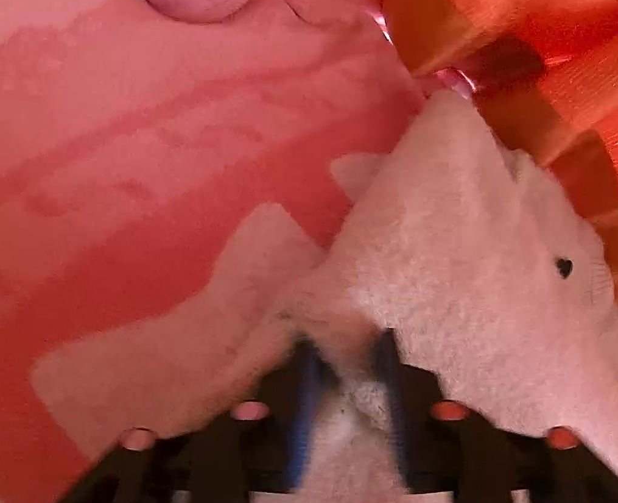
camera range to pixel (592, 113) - 0.171 meters
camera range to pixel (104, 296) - 0.097 meters
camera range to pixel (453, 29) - 0.173 meters
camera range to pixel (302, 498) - 0.096 meters
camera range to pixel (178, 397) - 0.097 meters
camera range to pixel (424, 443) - 0.071 meters
